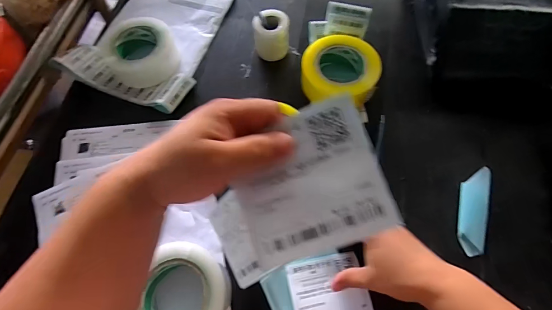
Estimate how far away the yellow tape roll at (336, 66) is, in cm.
52.5
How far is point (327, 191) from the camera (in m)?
0.230
